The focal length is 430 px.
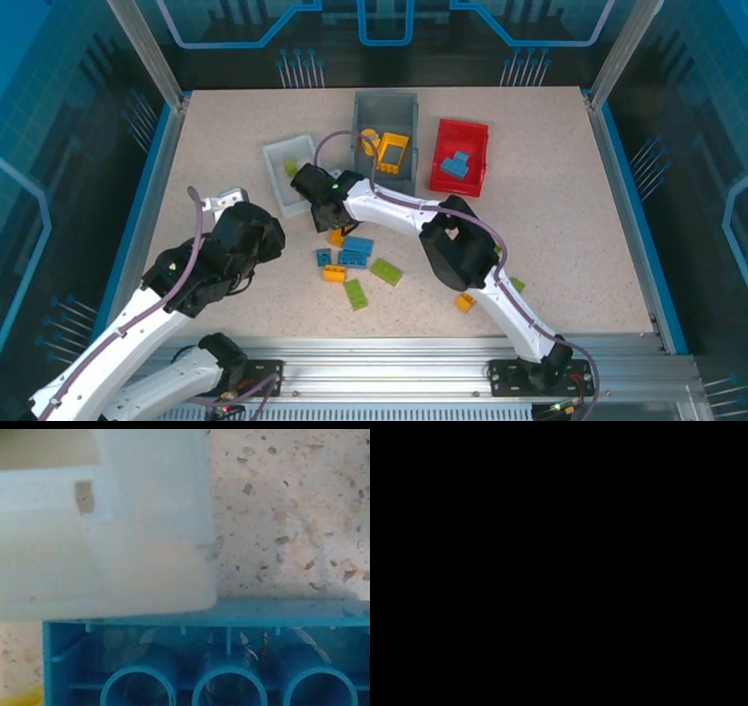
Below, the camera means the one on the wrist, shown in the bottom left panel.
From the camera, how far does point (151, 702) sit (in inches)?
3.46

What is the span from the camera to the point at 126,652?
93 millimetres

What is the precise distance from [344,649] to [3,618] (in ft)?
0.210

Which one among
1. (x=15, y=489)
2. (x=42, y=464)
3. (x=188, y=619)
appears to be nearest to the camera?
(x=15, y=489)

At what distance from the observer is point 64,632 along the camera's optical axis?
0.081m

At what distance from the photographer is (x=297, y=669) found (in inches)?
3.00

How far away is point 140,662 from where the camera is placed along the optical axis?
3.08 inches

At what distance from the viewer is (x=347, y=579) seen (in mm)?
94

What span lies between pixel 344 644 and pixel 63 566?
0.193 ft

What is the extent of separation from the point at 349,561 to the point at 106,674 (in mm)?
57

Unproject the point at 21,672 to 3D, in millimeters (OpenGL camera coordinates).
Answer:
(-36, -24, -101)

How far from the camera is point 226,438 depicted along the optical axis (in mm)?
93

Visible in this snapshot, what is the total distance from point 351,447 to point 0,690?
0.096m

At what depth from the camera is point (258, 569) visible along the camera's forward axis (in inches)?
3.74

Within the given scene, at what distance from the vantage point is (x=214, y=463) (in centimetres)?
9.4

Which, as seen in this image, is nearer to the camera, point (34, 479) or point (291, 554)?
point (34, 479)

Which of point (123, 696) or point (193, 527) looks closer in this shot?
point (193, 527)

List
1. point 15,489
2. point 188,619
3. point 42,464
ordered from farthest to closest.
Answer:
point 42,464 → point 188,619 → point 15,489

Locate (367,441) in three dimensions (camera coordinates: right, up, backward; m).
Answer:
(0.040, 0.028, -0.091)

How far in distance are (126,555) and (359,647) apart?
56 millimetres

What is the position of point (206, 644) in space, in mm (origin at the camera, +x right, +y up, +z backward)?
(4, -16, -89)

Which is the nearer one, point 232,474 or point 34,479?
point 34,479

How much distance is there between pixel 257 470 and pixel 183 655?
43 millimetres
